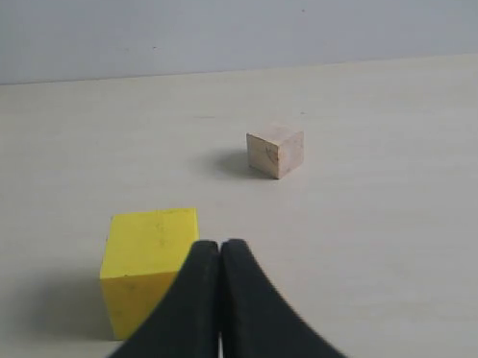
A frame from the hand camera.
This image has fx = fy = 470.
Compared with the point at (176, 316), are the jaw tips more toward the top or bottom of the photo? The jaw tips are closer to the top edge than the point at (176, 316).
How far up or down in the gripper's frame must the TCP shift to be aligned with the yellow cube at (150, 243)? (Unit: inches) In the gripper's own frame, the vertical correction needed to align with the yellow cube at (150, 243) is 3.8 inches down.
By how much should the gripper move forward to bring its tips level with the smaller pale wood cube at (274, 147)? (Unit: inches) Estimated 12.2 inches.
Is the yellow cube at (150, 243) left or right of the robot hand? Easy: left.
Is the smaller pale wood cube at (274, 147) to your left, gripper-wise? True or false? false
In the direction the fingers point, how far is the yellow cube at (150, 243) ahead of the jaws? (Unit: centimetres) Roughly 16.8 centimetres.
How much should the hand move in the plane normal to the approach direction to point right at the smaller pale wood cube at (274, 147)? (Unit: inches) You'd move 2.3 inches to the right and 3.2 inches down.
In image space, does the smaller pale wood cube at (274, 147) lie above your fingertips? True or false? True.
